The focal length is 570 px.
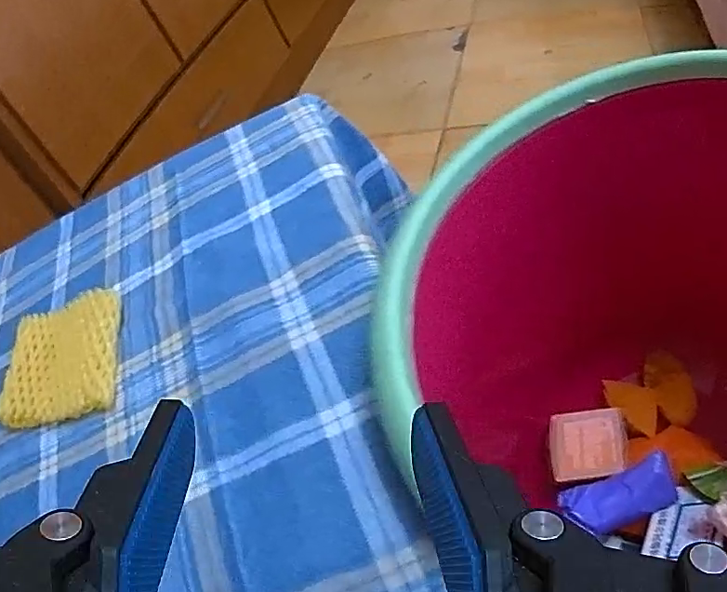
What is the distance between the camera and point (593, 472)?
333 millimetres

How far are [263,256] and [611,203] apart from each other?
0.618 ft

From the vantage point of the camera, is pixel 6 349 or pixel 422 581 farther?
pixel 6 349

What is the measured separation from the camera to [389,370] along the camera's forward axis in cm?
19.0

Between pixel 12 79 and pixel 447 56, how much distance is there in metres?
1.082

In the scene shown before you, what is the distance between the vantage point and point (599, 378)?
0.389 meters

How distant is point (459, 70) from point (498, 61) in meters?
0.104

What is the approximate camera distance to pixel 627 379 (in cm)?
38.7

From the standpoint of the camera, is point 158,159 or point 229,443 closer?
point 229,443

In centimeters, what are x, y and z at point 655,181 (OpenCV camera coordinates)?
(15.5, -5.7, 27.2)

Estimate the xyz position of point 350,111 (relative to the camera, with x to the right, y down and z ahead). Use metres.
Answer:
(-0.030, -0.468, 1.412)

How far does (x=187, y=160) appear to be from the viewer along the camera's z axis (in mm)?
398

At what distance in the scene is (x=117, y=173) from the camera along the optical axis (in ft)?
3.184

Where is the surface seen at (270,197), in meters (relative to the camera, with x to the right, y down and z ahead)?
(-0.055, -0.057, 0.331)

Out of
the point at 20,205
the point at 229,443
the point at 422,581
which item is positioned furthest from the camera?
the point at 20,205

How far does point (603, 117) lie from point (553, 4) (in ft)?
4.763

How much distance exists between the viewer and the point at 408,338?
201 mm

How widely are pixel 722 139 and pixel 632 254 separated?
9.3 centimetres

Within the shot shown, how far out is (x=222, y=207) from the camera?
342 millimetres

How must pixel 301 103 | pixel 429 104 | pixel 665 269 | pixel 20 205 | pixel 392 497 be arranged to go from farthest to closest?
pixel 429 104, pixel 20 205, pixel 301 103, pixel 665 269, pixel 392 497

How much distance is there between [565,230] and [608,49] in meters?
1.184

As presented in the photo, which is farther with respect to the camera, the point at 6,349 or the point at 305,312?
the point at 6,349

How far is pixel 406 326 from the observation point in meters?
0.203
